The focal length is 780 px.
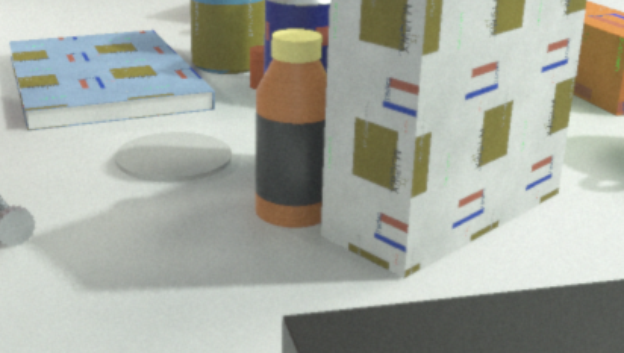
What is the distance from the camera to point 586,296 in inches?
14.12

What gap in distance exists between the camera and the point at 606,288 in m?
0.36

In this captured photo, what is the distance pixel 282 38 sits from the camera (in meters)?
0.46

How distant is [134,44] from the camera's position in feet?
2.70

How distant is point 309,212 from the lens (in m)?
0.50

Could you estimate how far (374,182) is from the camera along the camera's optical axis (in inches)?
17.50

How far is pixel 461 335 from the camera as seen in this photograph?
32.7 cm

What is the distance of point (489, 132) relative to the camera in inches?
18.42

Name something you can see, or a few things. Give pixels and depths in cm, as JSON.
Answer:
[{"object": "box", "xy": [450, 68], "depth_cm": 41.8}, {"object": "coaster", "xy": [173, 156], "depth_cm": 58.3}, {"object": "jar", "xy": [226, 9], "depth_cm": 75.9}]

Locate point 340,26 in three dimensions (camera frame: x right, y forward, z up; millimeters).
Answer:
(15, 429, 83)
